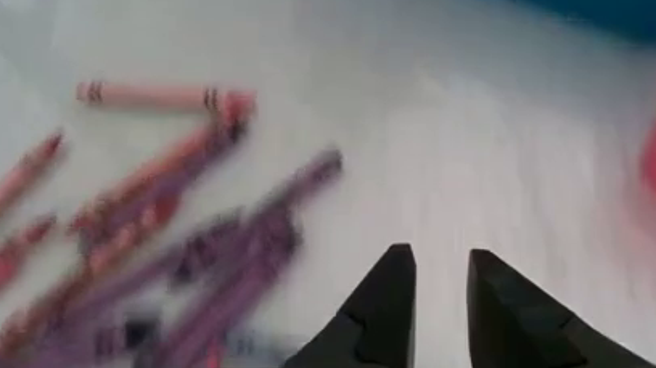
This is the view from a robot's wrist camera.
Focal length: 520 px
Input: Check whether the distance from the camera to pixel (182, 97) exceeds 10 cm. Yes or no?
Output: yes
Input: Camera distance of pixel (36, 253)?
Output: About 24.2 cm from the camera.
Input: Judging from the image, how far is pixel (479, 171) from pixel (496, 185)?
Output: 1.0 cm or so.
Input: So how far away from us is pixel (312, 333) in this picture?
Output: Around 20.7 cm.
